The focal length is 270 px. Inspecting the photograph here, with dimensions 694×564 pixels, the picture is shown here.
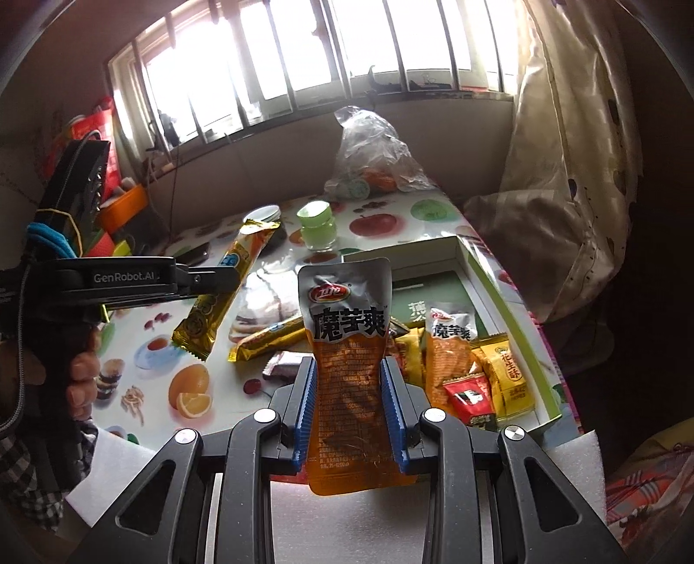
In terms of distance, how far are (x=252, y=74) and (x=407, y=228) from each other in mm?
615

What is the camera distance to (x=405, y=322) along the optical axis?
0.814ft

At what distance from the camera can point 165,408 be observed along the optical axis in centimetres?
24.1

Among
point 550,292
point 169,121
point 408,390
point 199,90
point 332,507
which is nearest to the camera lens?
point 408,390

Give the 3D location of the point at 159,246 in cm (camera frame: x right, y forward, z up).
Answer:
(-58.0, 67.3, 15.3)

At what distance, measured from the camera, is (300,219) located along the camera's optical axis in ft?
1.30

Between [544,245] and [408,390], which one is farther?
[544,245]

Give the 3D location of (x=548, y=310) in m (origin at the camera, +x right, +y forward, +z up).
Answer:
(0.429, 0.447, -0.033)

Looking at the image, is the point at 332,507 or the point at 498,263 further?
the point at 498,263

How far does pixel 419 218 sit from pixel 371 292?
13.14 inches

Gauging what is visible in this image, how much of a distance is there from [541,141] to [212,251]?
83.0 centimetres

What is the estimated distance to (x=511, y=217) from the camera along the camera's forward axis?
510mm

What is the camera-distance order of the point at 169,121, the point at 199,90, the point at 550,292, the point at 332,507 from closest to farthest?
the point at 332,507, the point at 550,292, the point at 199,90, the point at 169,121

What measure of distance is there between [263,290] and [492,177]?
653 mm

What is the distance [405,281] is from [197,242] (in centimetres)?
54.0

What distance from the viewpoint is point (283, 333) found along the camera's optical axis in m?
0.27

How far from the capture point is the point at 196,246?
0.54 metres

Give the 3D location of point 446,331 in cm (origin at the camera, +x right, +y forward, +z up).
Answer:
(9.4, 23.4, -3.4)

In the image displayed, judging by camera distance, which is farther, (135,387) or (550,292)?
(550,292)

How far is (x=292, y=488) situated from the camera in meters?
0.16

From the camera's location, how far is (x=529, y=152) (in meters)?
0.48

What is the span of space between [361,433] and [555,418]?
139 millimetres

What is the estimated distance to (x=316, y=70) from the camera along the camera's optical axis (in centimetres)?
53.0
